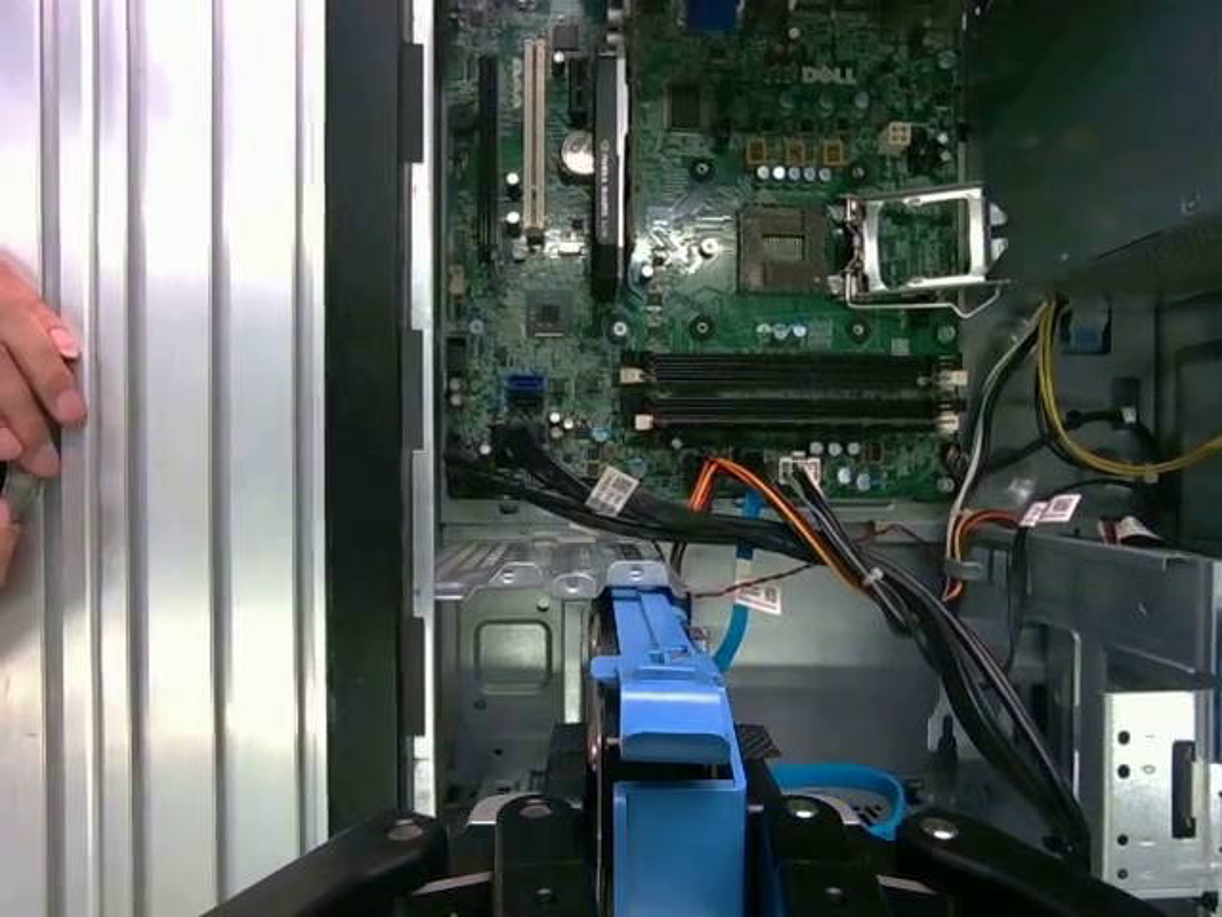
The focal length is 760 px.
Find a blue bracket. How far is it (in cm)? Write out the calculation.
Location: (680, 830)
Edges: (621, 757), (737, 747)
Size in the image = sqrt((737 - 621)^2 + (757 - 747)^2) = 116 px
Physical size ≈ 1.9 cm
Depth = focal length * physical size / size in the image = 760 * 1.9 / 116 = 12.4 cm
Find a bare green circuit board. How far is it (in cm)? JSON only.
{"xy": [760, 119], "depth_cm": 35.7}
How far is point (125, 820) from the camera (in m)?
0.364
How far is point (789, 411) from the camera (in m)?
0.350
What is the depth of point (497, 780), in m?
0.362
